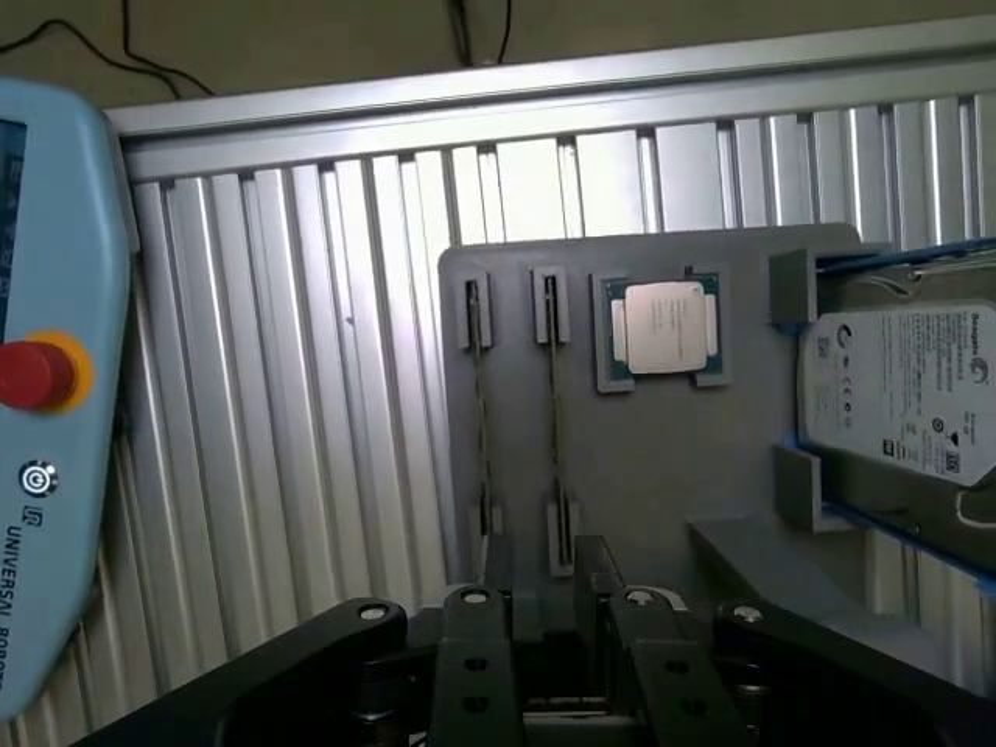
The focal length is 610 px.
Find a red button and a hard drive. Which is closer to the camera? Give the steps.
Red button: pixel (36, 369), depth ≈ 25.3 cm
Hard drive: pixel (897, 354), depth ≈ 22.5 cm
Comparison: 22.5 < 25.3
Closer: hard drive
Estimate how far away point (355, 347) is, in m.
0.31
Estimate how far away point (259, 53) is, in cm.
111.1
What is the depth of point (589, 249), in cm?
29.9
